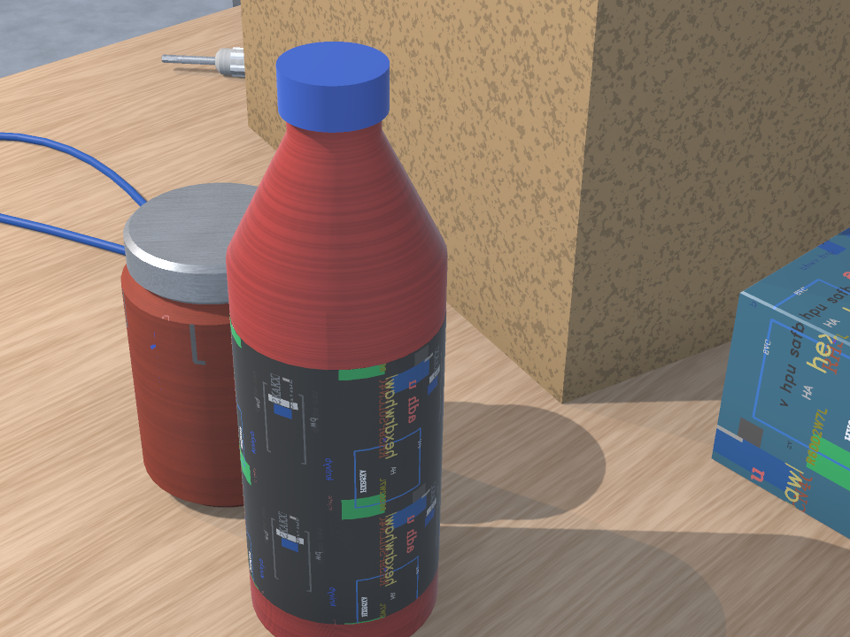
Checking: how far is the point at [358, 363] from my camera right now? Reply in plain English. The distance between the lens and the point at [358, 363] is 373 mm.
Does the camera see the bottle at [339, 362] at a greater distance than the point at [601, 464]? No
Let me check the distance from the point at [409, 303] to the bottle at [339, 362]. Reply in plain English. The segment joining the point at [409, 303] and the bottle at [339, 362] has a length of 25 mm.
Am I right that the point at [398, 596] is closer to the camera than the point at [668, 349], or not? Yes
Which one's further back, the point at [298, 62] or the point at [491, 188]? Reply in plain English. Between the point at [298, 62] and the point at [491, 188], the object deeper in the scene is the point at [491, 188].
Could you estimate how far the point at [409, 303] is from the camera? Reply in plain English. The distance between the lens and the point at [409, 303] is 370 mm.
